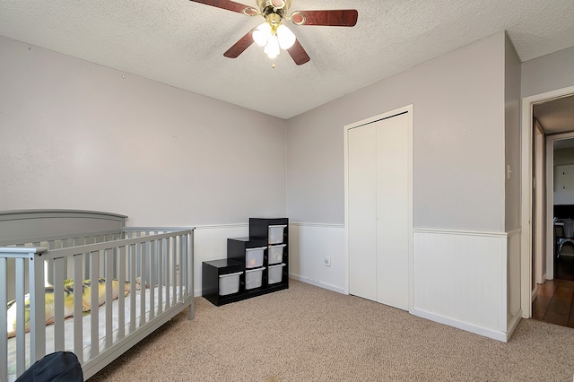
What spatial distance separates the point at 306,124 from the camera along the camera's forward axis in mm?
3812

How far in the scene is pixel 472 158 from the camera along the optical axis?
2.21 meters

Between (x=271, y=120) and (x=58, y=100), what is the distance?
2.40 m

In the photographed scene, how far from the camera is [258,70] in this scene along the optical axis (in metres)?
2.62

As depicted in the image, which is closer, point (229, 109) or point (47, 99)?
point (47, 99)

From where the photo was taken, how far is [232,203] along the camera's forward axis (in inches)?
138

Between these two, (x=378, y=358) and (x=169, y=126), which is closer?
(x=378, y=358)

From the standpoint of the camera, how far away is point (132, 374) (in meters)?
1.63

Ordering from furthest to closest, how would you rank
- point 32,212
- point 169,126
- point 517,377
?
point 169,126 → point 32,212 → point 517,377

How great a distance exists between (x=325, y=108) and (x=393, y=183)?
139 cm

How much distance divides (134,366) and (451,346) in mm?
2146

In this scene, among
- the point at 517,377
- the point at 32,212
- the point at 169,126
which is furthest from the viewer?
the point at 169,126

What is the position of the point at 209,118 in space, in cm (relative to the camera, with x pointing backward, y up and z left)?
(-331, 88, 94)

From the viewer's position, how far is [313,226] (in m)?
3.64

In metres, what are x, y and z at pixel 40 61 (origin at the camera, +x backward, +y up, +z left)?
(-2.25, 1.07, 2.04)

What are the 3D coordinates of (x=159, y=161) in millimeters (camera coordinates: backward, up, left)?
(-2908, 311, 1364)

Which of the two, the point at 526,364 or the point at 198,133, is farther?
the point at 198,133

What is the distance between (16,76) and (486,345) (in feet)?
13.4

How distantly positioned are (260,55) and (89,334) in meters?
2.33

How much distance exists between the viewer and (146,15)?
1.88 metres

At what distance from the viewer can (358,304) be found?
9.20 ft

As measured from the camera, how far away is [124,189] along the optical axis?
105 inches

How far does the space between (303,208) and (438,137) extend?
1920mm
